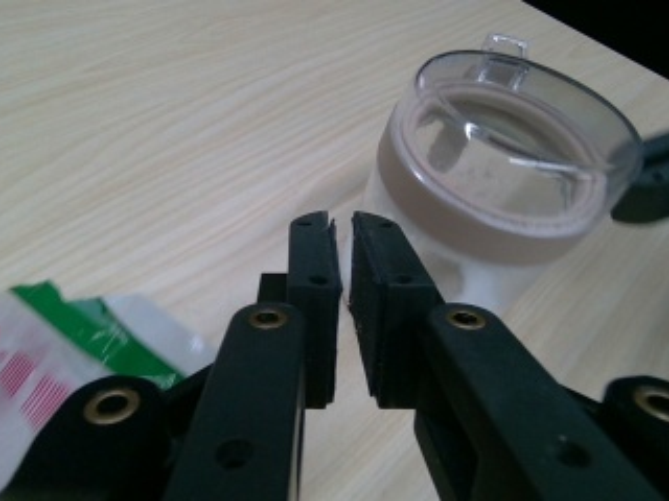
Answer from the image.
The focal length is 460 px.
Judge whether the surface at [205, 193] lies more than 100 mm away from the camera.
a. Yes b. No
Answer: a.
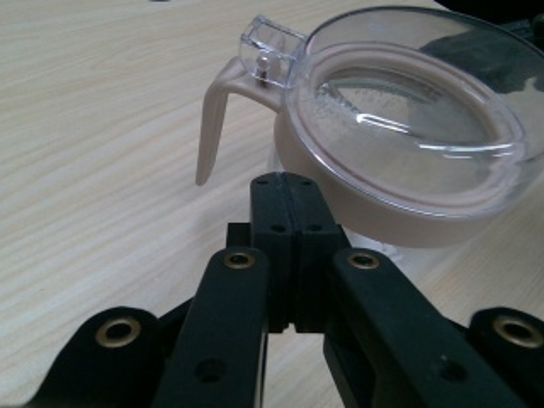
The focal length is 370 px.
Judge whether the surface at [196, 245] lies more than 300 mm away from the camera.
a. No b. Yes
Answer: a.
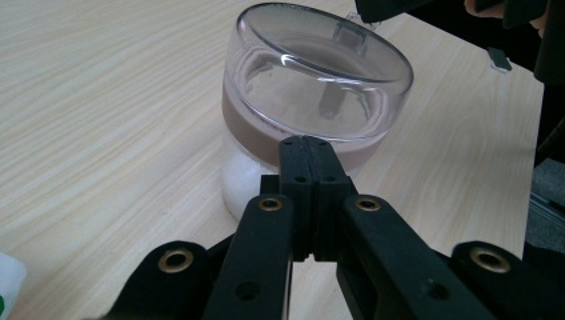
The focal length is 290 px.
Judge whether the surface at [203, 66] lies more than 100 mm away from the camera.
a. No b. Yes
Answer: b.
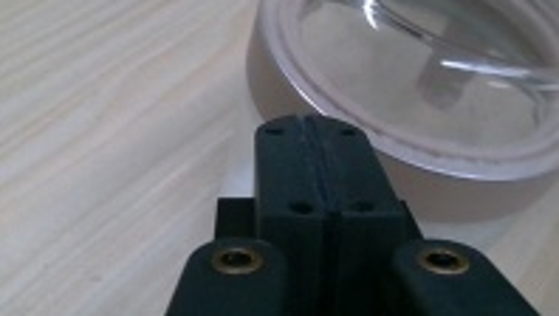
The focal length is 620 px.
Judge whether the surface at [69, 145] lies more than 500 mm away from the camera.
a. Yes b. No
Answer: b.
